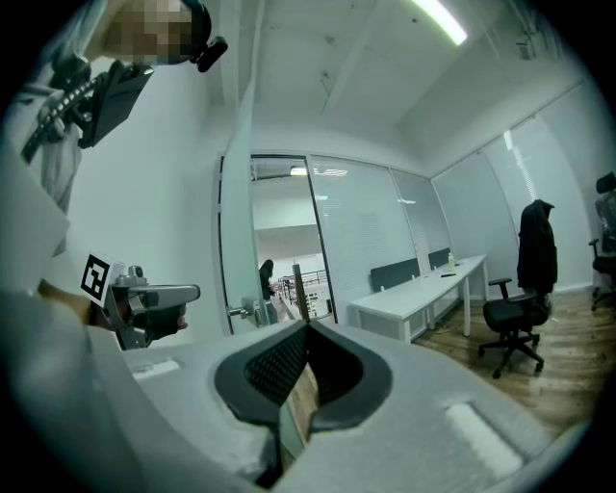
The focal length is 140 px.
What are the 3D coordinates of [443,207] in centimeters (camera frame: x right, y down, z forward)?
(241.1, -68.6, 205.3)

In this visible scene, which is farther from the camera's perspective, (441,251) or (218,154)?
(441,251)

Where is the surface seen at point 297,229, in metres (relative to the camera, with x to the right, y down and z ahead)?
(-0.307, -0.363, 3.376)

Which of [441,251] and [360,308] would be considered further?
[441,251]

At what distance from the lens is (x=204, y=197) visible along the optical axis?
1.050 m

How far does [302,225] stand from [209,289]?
8.132 ft

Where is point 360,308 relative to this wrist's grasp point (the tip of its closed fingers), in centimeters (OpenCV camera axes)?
(40.3, 45.6, 96.5)

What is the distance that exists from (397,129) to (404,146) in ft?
1.923

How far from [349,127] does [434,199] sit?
1.891 m

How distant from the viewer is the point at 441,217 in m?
1.997

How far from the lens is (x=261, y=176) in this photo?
317.2 cm

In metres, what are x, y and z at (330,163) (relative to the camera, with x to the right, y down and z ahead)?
(0.227, -0.945, 1.533)

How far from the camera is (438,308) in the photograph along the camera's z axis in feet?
5.186

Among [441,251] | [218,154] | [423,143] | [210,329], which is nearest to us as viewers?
[210,329]

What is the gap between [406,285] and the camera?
1.300 meters

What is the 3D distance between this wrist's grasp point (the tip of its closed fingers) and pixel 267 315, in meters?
0.285

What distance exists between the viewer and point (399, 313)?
71.0 cm

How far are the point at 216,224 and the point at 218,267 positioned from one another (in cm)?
34.3

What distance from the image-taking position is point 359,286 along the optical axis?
4.282 ft

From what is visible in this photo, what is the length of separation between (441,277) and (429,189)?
181.9 cm

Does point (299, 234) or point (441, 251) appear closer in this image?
point (441, 251)

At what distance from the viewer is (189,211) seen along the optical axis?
98.7 cm

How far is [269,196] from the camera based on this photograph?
3135 millimetres

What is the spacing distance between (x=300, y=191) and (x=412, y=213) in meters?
2.467

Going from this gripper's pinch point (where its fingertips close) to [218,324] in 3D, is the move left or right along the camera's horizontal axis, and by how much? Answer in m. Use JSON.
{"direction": "left", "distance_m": 0.687}

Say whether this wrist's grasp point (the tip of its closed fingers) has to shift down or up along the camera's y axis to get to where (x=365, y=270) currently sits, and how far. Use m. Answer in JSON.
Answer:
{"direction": "down", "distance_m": 0.193}

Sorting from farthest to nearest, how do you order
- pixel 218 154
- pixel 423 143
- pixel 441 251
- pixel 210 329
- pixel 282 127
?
1. pixel 423 143
2. pixel 441 251
3. pixel 282 127
4. pixel 218 154
5. pixel 210 329
